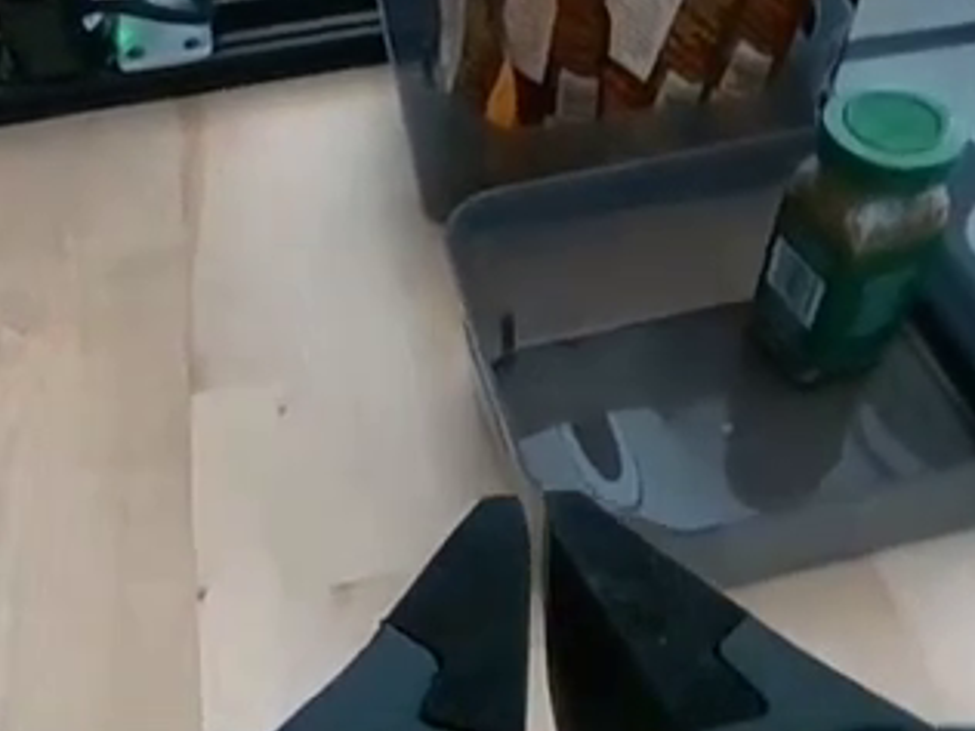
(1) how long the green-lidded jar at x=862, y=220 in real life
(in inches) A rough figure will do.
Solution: 4 in.
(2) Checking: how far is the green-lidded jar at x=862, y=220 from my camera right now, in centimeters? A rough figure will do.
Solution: 33 cm.
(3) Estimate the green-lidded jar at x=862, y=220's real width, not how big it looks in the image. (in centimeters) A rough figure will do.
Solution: 5 cm.
